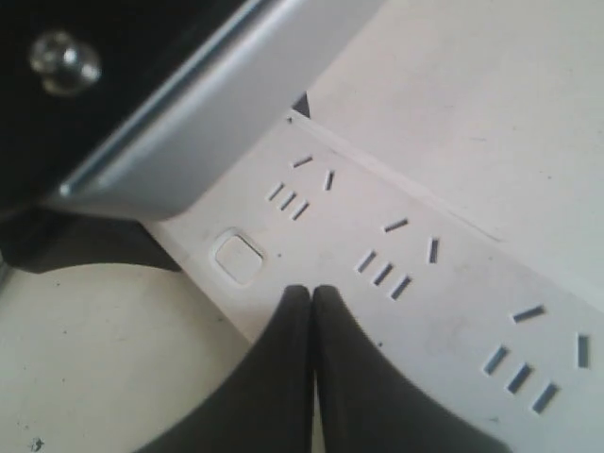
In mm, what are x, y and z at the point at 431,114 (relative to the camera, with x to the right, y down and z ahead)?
(52, -36, 186)

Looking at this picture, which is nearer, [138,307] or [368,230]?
[368,230]

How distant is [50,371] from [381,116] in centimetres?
16.5

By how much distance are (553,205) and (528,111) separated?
0.040 m

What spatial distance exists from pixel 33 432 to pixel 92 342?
0.036m

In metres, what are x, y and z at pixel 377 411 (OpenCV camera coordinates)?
(0.011, 0.030, 0.069)

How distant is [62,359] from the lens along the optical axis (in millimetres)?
183

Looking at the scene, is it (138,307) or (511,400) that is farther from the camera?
(138,307)

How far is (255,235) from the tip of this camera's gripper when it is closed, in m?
0.033

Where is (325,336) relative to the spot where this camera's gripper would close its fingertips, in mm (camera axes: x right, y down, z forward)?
(5, -6, -27)

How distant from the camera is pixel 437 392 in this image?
110 mm

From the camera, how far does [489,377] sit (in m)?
0.109

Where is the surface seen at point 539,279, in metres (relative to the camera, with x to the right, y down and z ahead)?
(0.059, 0.019, 0.116)

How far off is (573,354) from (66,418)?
165mm

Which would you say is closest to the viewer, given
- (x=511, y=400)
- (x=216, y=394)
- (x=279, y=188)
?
(x=216, y=394)

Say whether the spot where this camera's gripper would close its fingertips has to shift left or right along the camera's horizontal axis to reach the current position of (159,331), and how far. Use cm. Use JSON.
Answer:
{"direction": "left", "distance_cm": 5.2}

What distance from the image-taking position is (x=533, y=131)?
16.9 cm

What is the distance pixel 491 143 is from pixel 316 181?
72 mm

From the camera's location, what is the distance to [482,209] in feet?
0.530

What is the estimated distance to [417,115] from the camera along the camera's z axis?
0.188 metres

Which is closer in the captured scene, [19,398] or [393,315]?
[393,315]

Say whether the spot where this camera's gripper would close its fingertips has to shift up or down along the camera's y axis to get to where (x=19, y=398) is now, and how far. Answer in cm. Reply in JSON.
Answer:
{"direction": "down", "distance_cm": 4.2}

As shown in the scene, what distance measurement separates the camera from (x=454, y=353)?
0.113 m

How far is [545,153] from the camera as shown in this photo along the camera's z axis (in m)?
0.164

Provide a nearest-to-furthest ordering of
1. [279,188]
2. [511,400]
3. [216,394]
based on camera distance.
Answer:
[216,394] < [511,400] < [279,188]

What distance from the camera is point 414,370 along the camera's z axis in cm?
11.4

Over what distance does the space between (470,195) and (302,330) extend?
9.6 centimetres
